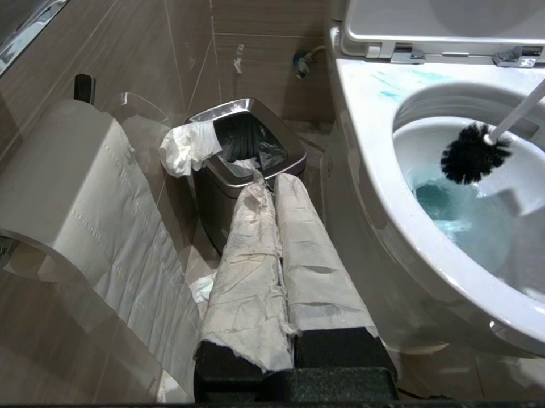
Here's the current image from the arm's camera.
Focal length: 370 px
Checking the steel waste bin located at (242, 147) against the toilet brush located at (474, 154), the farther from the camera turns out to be the steel waste bin.
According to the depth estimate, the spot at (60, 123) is 22.8 cm from the camera.
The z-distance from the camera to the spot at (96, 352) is 45.3 cm.
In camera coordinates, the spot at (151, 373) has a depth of 68.8 cm.
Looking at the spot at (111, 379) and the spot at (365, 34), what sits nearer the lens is the spot at (111, 379).
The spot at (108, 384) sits 49.7 cm from the camera.
